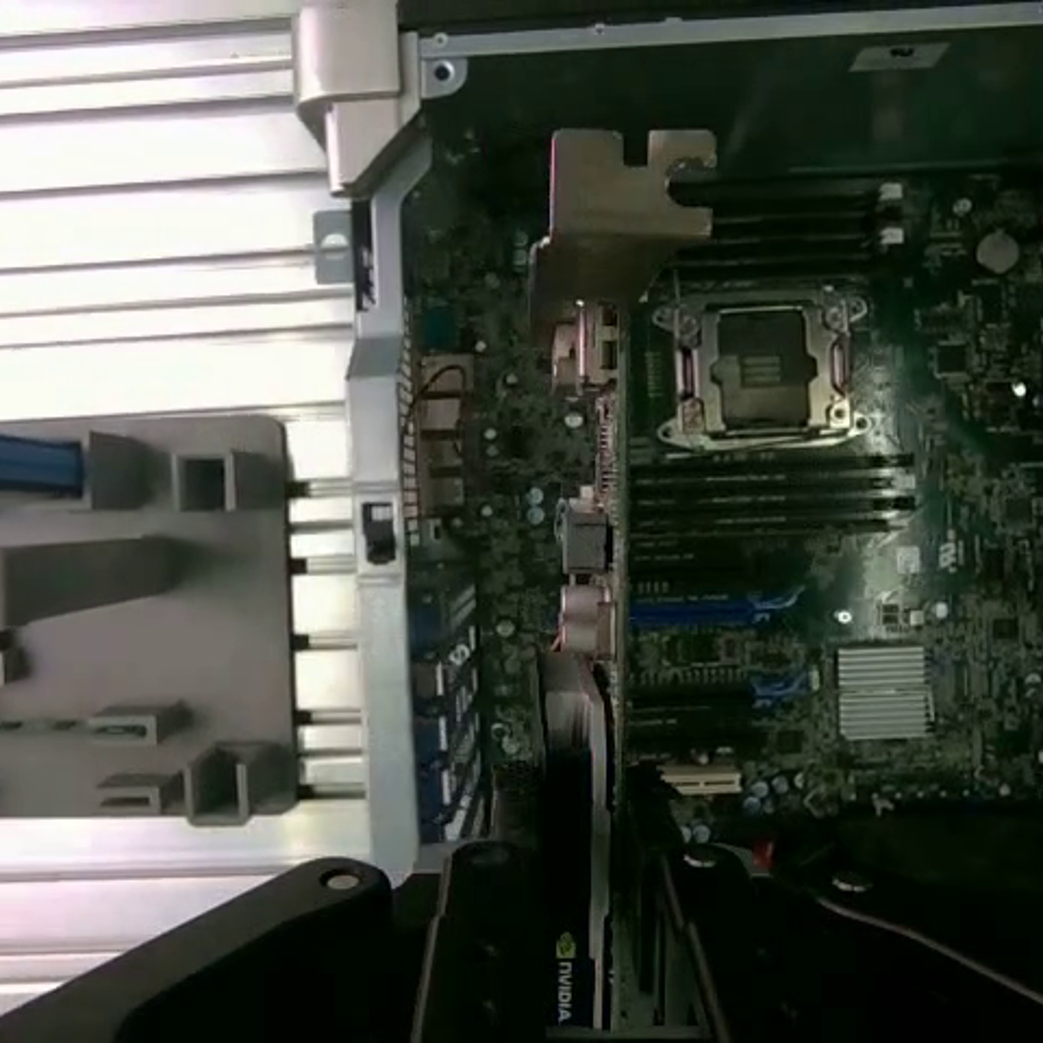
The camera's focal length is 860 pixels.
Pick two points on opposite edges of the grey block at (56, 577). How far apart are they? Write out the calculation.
True span ≈ 2.8 cm
Edge pixels: (54, 545), (59, 614)
Span in the image = sqrt((59 - 54)^2 + (614 - 545)^2) = 69 px
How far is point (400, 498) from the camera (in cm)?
27.5
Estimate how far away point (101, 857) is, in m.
0.455
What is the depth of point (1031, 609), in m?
0.414
